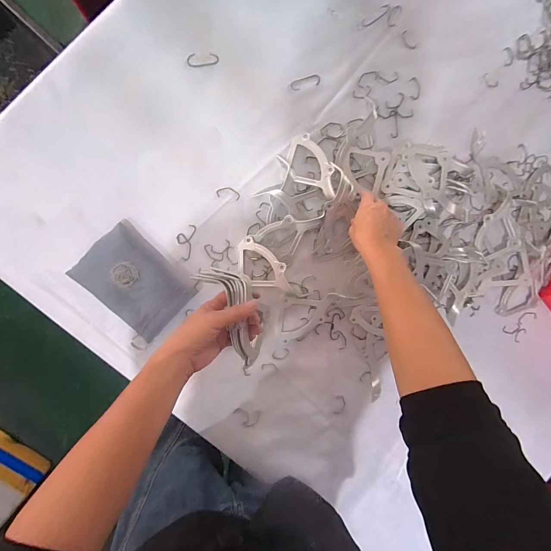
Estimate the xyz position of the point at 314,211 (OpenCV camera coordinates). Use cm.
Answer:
(7.0, -11.5, 51.5)

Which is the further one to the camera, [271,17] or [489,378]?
[489,378]

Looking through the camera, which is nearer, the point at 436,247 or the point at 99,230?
the point at 99,230

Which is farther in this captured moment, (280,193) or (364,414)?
(364,414)

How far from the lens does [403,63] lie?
1.707 ft

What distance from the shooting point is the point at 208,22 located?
46.5cm

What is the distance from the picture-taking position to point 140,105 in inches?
19.00

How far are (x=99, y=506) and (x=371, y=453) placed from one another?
48.3cm

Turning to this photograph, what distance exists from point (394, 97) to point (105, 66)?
49.2cm

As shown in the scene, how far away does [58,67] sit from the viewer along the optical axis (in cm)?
45.8

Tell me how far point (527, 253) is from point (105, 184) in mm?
793

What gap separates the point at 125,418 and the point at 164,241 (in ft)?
0.944

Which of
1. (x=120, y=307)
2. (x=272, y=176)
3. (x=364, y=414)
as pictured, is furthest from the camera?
(x=364, y=414)

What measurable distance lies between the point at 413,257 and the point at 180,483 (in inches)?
21.11

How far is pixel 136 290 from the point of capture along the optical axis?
45.9 centimetres

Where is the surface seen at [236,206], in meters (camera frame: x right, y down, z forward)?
(-0.067, -0.118, 0.499)

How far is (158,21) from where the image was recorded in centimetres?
46.2

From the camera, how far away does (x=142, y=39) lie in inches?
18.29

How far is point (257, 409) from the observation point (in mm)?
532

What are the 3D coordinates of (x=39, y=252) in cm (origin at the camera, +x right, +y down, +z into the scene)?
(-37.9, -3.8, 46.5)

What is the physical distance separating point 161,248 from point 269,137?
0.264 m

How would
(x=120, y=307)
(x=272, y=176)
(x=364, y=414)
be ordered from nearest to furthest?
1. (x=120, y=307)
2. (x=272, y=176)
3. (x=364, y=414)

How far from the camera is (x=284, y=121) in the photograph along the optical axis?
497 millimetres
